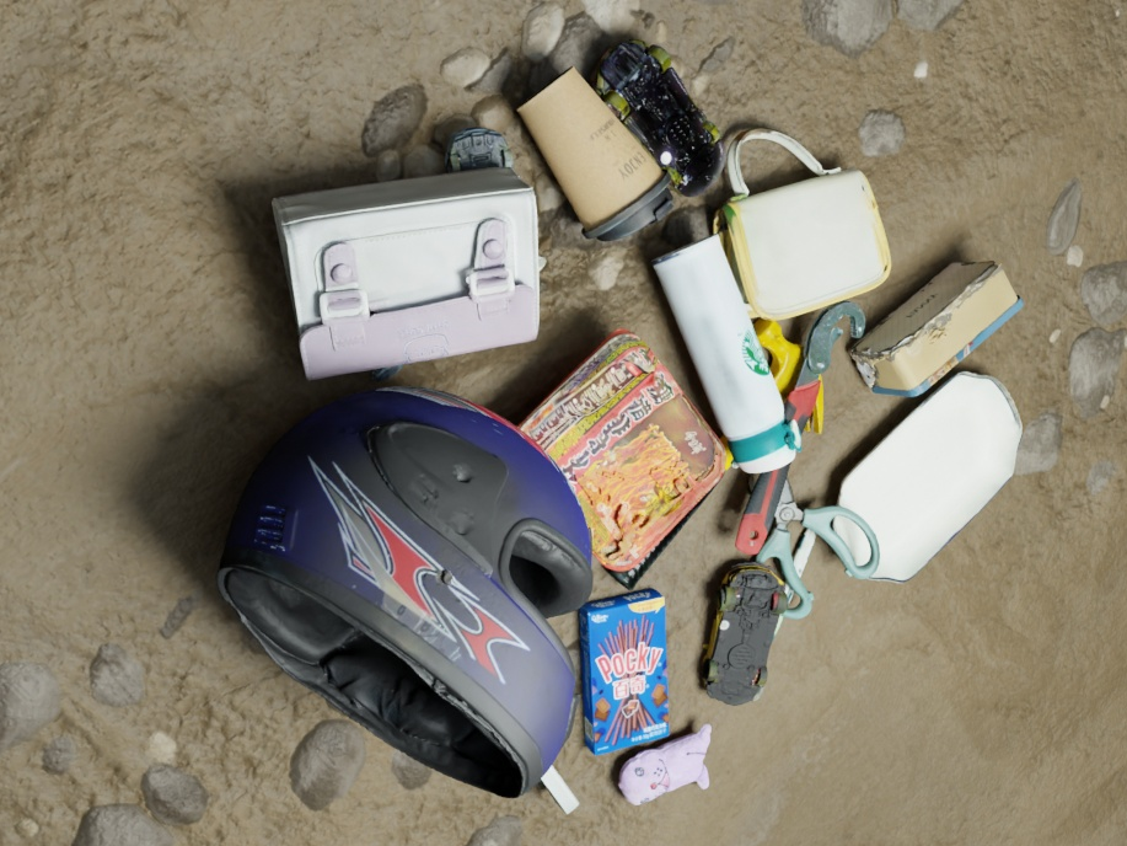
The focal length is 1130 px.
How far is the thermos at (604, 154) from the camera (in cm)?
97.3
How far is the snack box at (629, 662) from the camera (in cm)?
113.3
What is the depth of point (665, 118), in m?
0.992
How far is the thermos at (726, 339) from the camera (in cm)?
105.6
